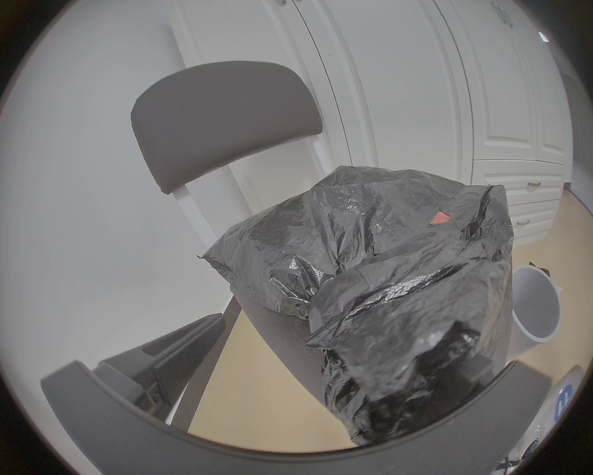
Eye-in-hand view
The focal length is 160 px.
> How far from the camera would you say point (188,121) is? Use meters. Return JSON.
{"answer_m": 0.184}
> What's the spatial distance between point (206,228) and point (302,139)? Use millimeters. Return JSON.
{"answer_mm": 330}
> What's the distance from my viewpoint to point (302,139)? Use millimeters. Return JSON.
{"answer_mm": 387}
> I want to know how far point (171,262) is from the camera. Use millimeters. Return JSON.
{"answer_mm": 474}
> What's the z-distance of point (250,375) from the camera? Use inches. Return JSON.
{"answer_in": 18.4}
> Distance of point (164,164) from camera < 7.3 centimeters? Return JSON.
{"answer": false}
